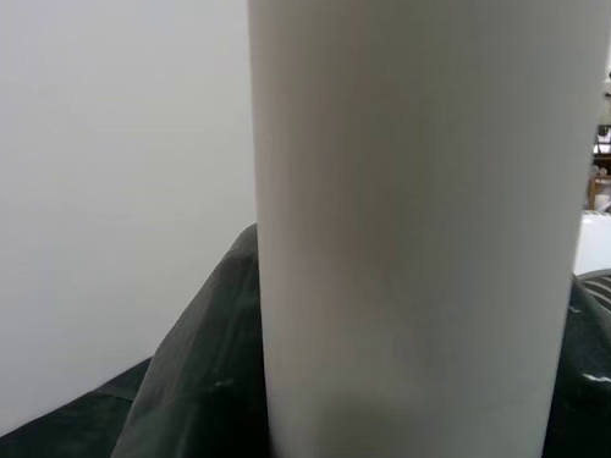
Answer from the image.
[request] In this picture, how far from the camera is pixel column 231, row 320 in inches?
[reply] Approximately 2.5 inches
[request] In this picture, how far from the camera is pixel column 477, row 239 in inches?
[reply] Approximately 2.2 inches
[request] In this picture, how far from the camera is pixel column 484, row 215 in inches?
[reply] Approximately 2.1 inches
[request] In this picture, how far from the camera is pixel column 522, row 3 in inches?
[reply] Approximately 1.9 inches
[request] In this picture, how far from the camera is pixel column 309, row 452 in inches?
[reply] Approximately 2.3 inches
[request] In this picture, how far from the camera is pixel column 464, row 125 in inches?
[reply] Approximately 2.0 inches
